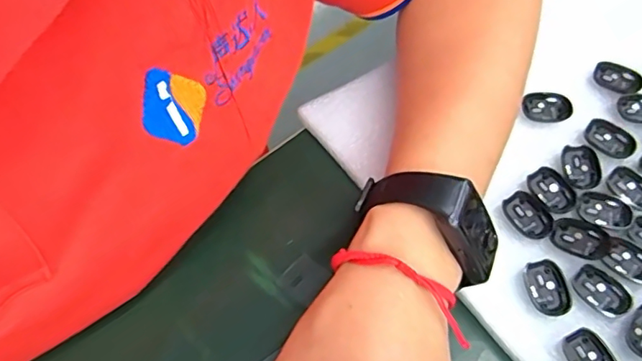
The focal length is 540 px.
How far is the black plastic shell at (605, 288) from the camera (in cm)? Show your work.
Endpoints: (575, 274), (628, 311)
Real size ≈ 3.1 cm
Size in pixels = sqrt((628 - 575)^2 + (311 - 274)^2) = 65 px
Depth = focal length * real size / size in pixels = 540 * 3.1 / 65 = 25.8 cm
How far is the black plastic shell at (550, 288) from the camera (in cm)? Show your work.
Endpoints: (538, 262), (556, 316)
Real size ≈ 2.8 cm
Size in pixels = sqrt((556 - 538)^2 + (316 - 262)^2) = 57 px
Depth = focal length * real size / size in pixels = 540 * 2.8 / 57 = 26.5 cm
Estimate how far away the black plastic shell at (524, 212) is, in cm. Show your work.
Endpoints: (510, 195), (545, 237)
Real size ≈ 2.8 cm
Size in pixels = sqrt((545 - 510)^2 + (237 - 195)^2) = 55 px
Depth = focal length * real size / size in pixels = 540 * 2.8 / 55 = 27.5 cm
